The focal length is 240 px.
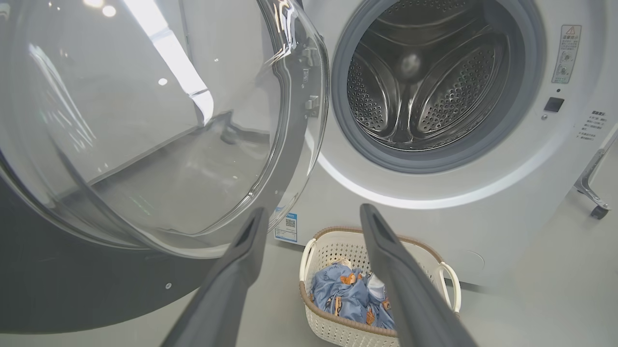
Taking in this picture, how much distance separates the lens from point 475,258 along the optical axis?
53.2cm

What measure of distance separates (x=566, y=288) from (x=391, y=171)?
62.7cm

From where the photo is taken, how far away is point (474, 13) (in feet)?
1.106

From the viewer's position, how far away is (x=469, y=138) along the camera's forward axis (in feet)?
1.426

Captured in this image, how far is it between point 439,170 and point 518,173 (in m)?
0.133

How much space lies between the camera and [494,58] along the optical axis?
362mm

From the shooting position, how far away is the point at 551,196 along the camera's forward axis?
16.47 inches

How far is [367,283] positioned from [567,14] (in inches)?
22.36

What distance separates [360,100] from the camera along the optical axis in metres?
0.452

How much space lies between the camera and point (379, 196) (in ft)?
1.712

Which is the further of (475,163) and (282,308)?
(282,308)

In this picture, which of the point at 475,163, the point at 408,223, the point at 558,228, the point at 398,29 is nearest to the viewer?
the point at 398,29

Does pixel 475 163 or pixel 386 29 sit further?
pixel 475 163

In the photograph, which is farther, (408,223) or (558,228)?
(558,228)

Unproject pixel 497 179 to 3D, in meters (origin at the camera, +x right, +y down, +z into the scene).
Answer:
(0.359, -0.011, 0.445)

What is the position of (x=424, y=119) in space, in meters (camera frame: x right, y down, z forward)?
(0.220, -0.126, 0.452)

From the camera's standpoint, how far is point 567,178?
1.298ft

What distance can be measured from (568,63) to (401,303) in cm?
49.2

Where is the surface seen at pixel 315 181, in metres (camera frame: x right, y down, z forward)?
(0.012, -0.006, 0.533)

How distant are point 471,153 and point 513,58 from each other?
0.163 meters

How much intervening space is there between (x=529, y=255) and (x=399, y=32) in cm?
77.4

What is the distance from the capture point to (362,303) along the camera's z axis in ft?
1.627

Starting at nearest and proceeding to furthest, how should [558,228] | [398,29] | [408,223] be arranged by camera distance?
[398,29]
[408,223]
[558,228]
